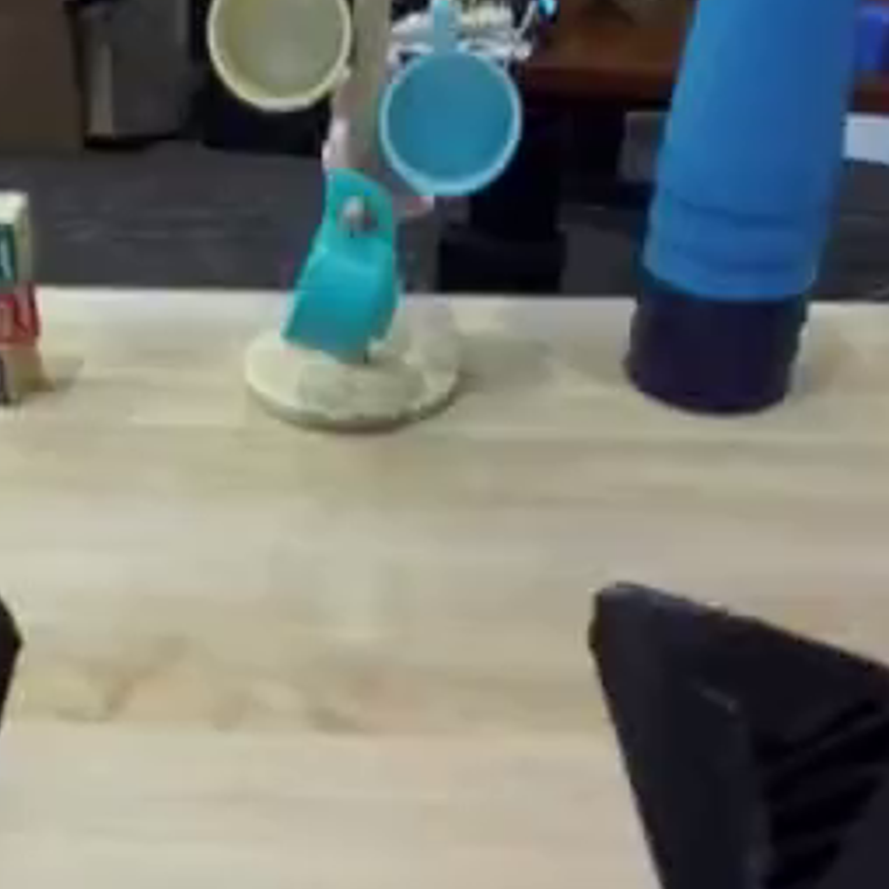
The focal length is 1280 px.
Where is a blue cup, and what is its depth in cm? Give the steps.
Position in the image: (446, 103)
Endpoints: (397, 75), (518, 138)
Span in pixels = √((518 − 397)² + (138 − 75)²) = 136 px
Physical span ≈ 5.4 cm
Distance from the camera = focal length × physical span ÷ span in pixels = 1280 × 5.4 ÷ 136 = 50.8 cm
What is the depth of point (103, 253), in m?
2.809
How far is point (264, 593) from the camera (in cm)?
47.3
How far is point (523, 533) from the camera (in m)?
0.501
